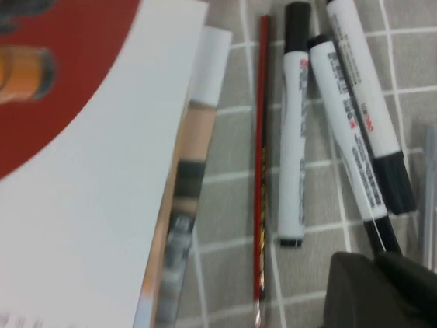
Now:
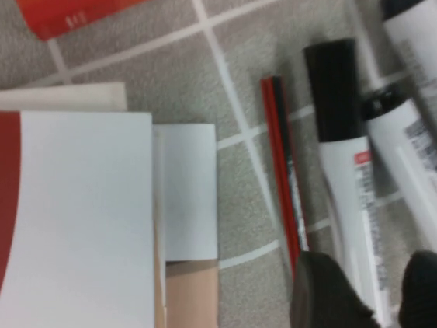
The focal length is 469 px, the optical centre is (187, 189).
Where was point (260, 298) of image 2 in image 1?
[236, 135]
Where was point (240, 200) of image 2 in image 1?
[236, 78]
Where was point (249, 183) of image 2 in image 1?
[242, 70]
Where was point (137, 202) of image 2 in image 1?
[186, 49]
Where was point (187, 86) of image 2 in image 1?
[220, 12]
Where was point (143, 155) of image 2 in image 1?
[195, 26]
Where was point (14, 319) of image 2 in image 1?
[107, 93]
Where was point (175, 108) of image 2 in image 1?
[212, 20]
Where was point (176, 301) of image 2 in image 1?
[190, 122]
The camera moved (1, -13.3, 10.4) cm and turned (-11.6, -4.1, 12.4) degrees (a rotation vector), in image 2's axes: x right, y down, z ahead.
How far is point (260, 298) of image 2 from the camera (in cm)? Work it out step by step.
Match in image 1: (236, 135)
Lens distortion: small
Corrected for the turn = (236, 135) rotated by (11.6, 4.1, -12.4) degrees = (249, 21)
Parallax in y = 21 - 298 = -277 px
Pixels from centre = 21 - 189 = -168 px
Depth = (focal length * move down - pixels from centre * move ahead) / parallax = (469 * (-13.3) - (-168) * 10.4) / (-277) = (-6237.7 - (-1747.2)) / (-277) = -4490.5 / (-277) = 16.2 cm
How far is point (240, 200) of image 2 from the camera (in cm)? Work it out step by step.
Match in image 1: (236, 78)
Lens distortion: small
Corrected for the turn = (236, 78) rotated by (11.6, 4.1, -12.4) degrees = (237, -42)
Parallax in y = -42 - 200 = -242 px
Pixels from centre = -42 - 189 = -231 px
Depth = (focal length * move down - pixels from centre * move ahead) / parallax = (469 * (-13.3) - (-231) * 10.4) / (-242) = (-6237.7 - (-2402.4)) / (-242) = -3835.3 / (-242) = 15.8 cm
